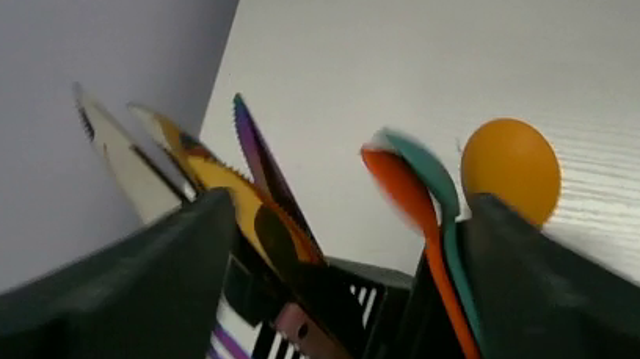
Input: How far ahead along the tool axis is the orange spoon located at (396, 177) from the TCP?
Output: 0.05 meters
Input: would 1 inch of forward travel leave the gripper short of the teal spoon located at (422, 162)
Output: yes
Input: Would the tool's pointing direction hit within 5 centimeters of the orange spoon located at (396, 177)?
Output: no
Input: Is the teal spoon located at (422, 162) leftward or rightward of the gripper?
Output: right
